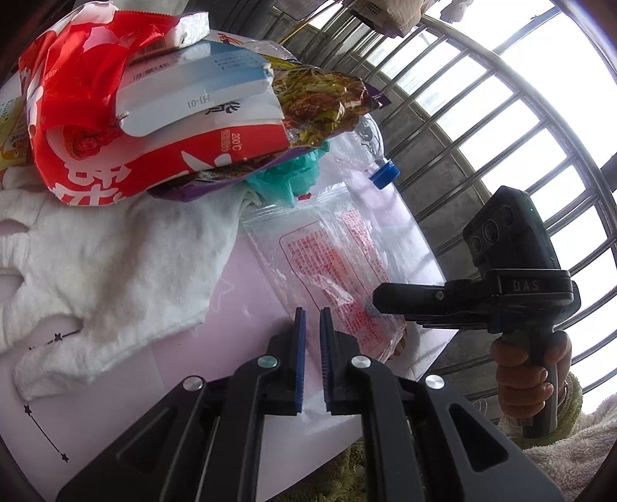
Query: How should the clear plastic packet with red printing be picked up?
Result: Pinch a loose edge gently.
Query: Could you tell me how far apart the glossy foil wrapper @ (316, 104) and the crumpled teal plastic bag @ (285, 178) really are? Report lengths in mm. Answer in a sentence.
Result: The distance of the glossy foil wrapper @ (316, 104) from the crumpled teal plastic bag @ (285, 178) is about 56 millimeters.
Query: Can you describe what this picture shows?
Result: A black gripper reaches over a pale pink table holding crumpled wrappers, a white cloth and a clear packet with red printing, while a hand holds another black device at the right beside a metal railing.
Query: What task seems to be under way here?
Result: Someone appears to be using hand-held grippers to pick up or sort wrappers and other items on a table.
